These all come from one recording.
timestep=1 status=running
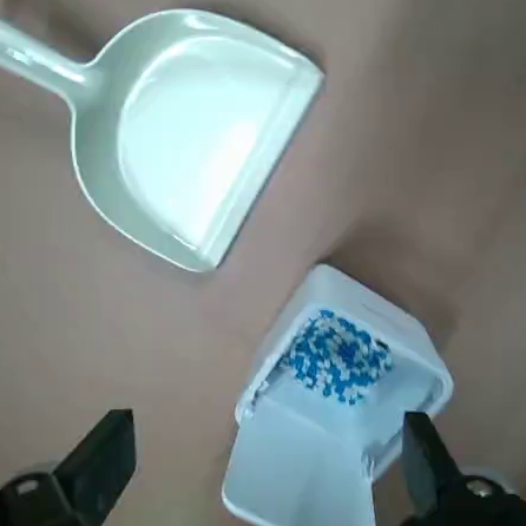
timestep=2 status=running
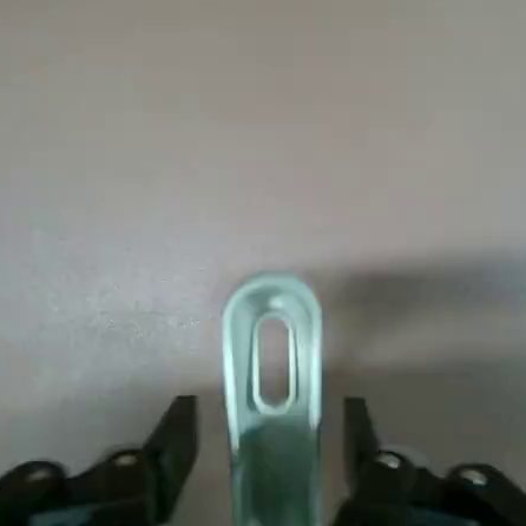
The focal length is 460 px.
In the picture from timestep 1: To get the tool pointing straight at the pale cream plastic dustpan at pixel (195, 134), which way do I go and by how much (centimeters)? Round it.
10 cm left, then 15 cm up
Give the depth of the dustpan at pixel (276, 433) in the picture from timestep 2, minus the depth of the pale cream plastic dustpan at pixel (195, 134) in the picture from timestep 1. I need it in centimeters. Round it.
-30 cm
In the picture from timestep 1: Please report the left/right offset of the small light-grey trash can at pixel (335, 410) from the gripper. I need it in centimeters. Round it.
5 cm right
